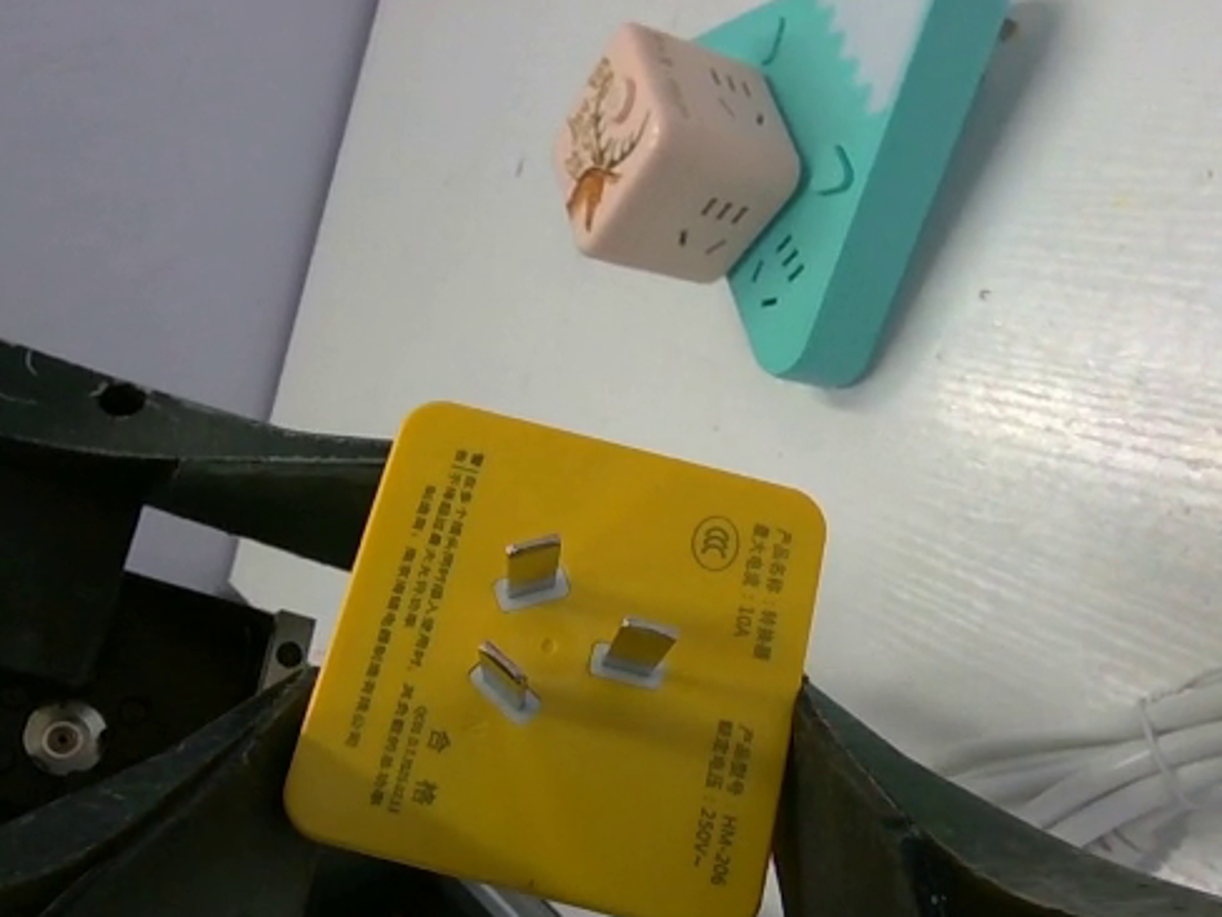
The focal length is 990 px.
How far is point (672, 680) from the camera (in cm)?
12.4
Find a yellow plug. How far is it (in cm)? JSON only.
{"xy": [557, 685], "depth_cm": 12.3}
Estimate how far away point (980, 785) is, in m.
0.266
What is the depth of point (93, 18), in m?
0.567
